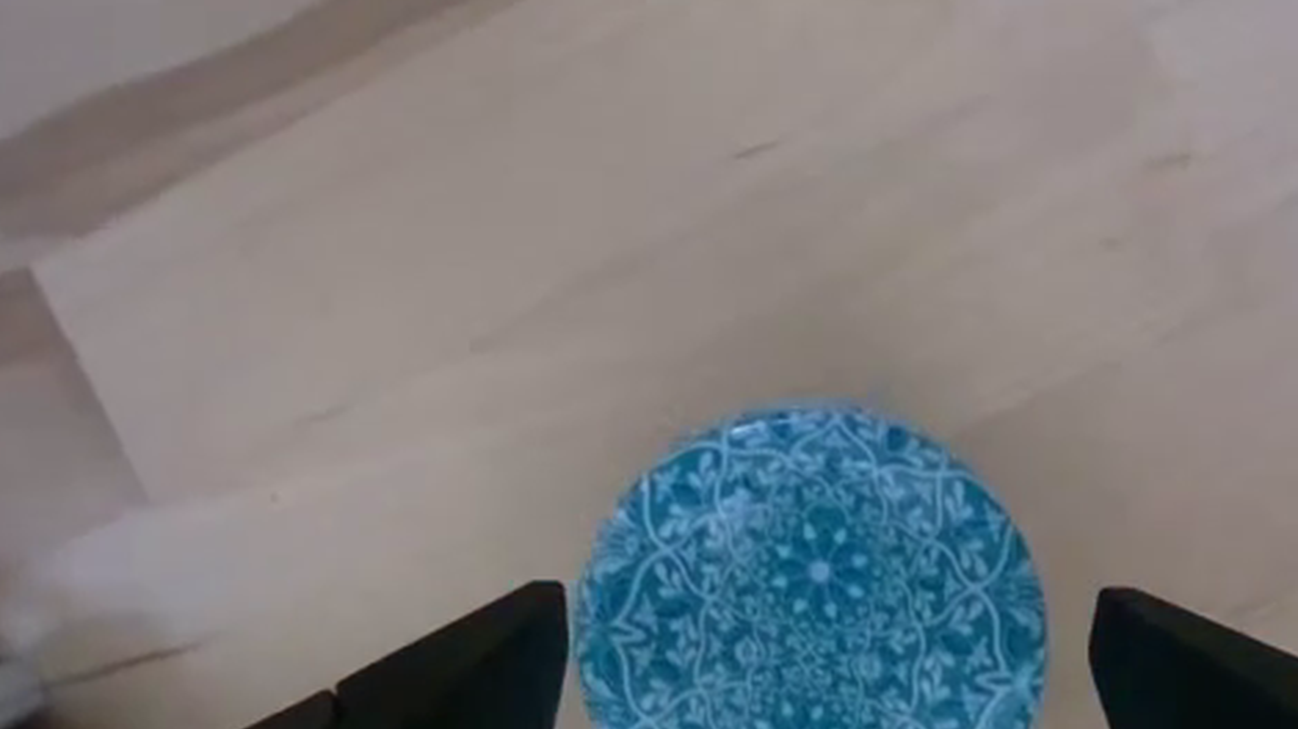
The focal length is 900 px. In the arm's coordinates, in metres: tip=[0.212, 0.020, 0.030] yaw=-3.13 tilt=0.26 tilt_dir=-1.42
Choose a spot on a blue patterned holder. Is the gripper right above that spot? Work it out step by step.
Blue patterned holder: pixel (813, 633)
Spot straight below the gripper: (823, 610)
Error right in the image ≈ -0.001 m
Error up in the image ≈ -0.003 m
Image right, in the arm's axes = (cos(yaw), sin(yaw)) = (cos(-3.13), sin(-3.13)) = (-1.000, -0.012)
Image up, in the arm's axes = (-sin(yaw), cos(yaw)) = (0.012, -1.000)
Move = error right × image right + error up × image up = -0.001 × (-1.000, -0.012) + (-0.003) × (0.012, -1.000) = (0.001, 0.003) m
New position = tip + move = (0.212, 0.020) + (0.001, 0.003) = (0.213, 0.023) m
Length of the move = √(0.001² + 0.003²) = 0.003 m
Lined up (within 0.02 m)? 0.003 < 0.02, so yes
